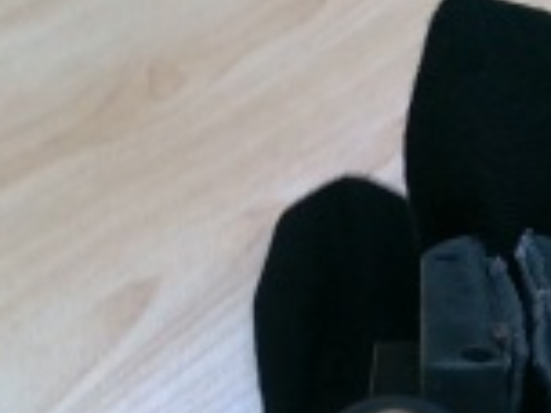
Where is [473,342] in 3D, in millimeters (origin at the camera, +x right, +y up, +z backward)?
(21, -15, -83)

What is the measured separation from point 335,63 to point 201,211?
0.063m

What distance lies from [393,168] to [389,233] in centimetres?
2.6

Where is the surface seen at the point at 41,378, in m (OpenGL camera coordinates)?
(-0.054, -0.041, -0.196)

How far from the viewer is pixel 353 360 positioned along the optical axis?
0.593 feet

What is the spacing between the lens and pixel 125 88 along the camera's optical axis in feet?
0.807

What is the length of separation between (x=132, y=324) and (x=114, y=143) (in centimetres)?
5.8

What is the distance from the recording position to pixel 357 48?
0.801ft

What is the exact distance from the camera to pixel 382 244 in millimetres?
196

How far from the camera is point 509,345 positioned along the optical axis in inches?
3.35

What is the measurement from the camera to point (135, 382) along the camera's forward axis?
0.192 metres

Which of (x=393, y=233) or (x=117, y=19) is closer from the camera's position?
(x=393, y=233)

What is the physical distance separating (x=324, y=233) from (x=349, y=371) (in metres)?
0.037

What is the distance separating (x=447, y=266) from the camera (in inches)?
4.41

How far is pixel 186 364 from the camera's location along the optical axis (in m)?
0.192

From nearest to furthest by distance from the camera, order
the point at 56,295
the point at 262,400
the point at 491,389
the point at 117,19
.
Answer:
1. the point at 491,389
2. the point at 262,400
3. the point at 56,295
4. the point at 117,19

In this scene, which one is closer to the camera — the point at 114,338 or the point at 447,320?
the point at 447,320

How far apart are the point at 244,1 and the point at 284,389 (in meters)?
0.135

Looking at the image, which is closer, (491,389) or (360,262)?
(491,389)

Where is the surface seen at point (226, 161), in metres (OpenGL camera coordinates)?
(-0.012, 0.012, -0.226)

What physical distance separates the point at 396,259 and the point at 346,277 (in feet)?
0.044

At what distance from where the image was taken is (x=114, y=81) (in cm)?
24.8

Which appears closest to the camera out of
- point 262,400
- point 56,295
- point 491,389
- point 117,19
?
point 491,389
